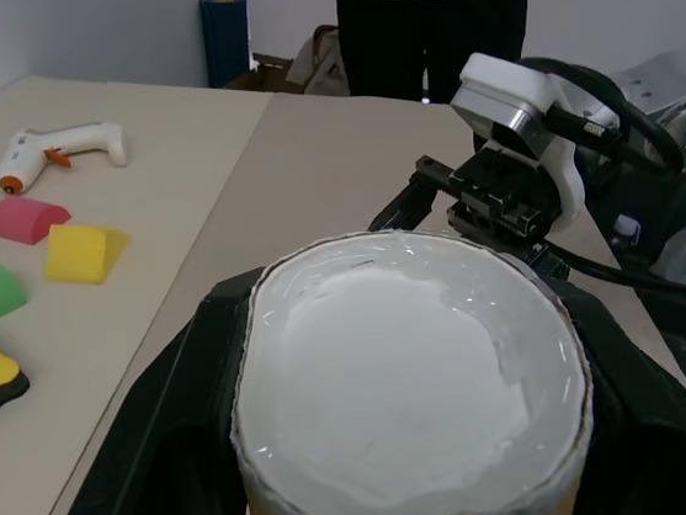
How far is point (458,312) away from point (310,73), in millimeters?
1242 millimeters
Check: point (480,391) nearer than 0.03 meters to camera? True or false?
False
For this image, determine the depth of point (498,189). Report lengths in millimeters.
227 millimeters
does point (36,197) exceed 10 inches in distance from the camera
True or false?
True
